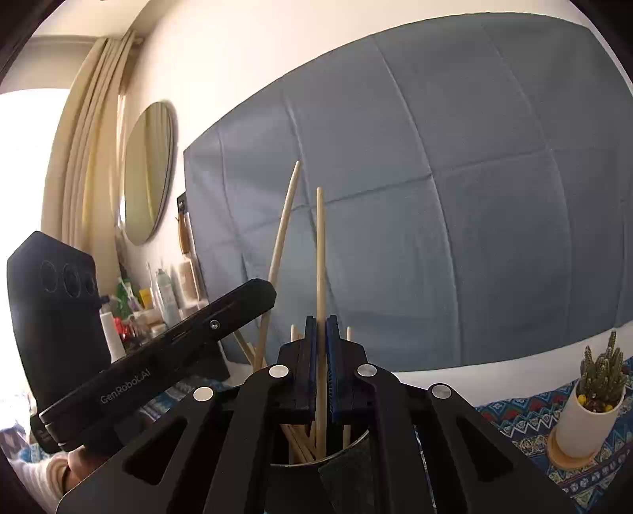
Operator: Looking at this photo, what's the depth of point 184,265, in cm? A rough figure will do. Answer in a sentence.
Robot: Along the camera's viewing axis, point 184,265 is 61 cm out.
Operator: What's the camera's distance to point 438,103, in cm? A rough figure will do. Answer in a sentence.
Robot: Point 438,103 appears at a camera distance of 28 cm.
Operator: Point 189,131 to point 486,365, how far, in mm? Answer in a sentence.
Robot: From point 189,131 to point 486,365 it is 898 mm.
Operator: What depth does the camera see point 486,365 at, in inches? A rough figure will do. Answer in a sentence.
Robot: Point 486,365 lies at roughly 12 in from the camera.
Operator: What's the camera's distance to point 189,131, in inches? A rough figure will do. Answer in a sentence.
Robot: In camera coordinates, point 189,131 has a depth of 23 in.
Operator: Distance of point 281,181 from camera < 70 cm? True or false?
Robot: true
